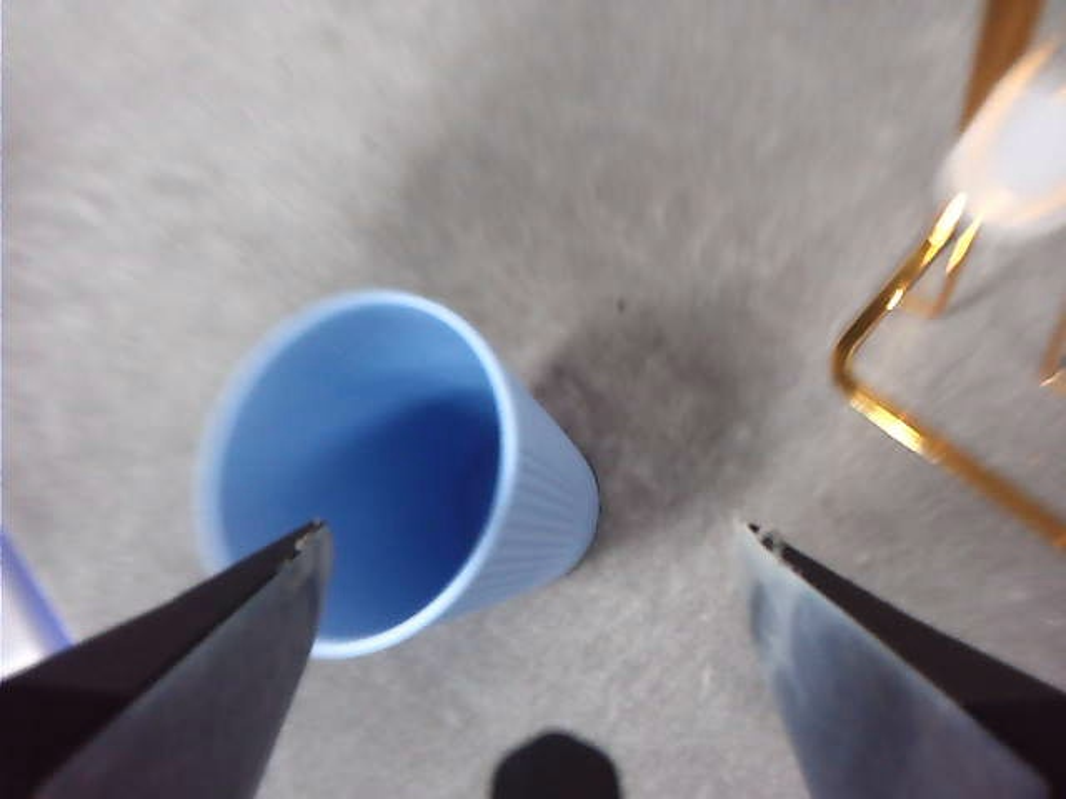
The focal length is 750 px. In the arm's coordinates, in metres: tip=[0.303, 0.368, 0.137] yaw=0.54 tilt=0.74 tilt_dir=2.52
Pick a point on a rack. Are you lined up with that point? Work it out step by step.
Rack: at (918, 426)
Spot straight below the gripper: (665, 580)
Gap right in the picture ≈ 0.077 m
Gap up in the picture ≈ 0.045 m
Picture right, in the arm's axes = (cos(yaw), sin(yaw)) = (cos(0.54), sin(0.54)) = (0.858, 0.514)
Picture up, in the arm's axes = (-sin(yaw), cos(yaw)) = (-0.514, 0.858)
Move = gap right * picture right + gap up * picture up = 0.077 * (0.858, 0.514) + 0.045 * (-0.514, 0.858) = (0.043, 0.078) m
New position = tip + move = (0.303, 0.368) + (0.043, 0.078) = (0.346, 0.446) m
Distance to move = sqrt(0.043^2 + 0.078^2) = 0.089 m
Lined up (within 0.02 m)? 0.089 >= 0.02, so no
